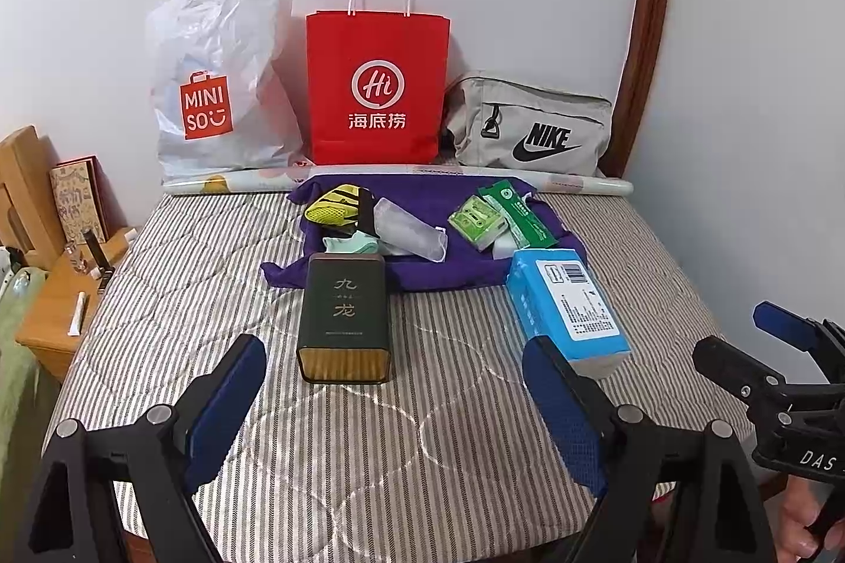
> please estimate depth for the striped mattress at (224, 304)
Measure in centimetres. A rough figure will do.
It's roughly 38 centimetres from the lens.
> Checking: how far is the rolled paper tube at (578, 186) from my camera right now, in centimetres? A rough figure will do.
62 centimetres from the camera.
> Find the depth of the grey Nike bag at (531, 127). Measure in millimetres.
The grey Nike bag at (531, 127) sits about 590 millimetres away.
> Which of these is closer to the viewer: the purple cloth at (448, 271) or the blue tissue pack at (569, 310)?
Closer: the blue tissue pack
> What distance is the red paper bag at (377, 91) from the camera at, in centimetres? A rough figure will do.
The depth is 55 centimetres.
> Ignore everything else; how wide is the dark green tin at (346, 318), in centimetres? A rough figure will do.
Best guess: 8 centimetres.
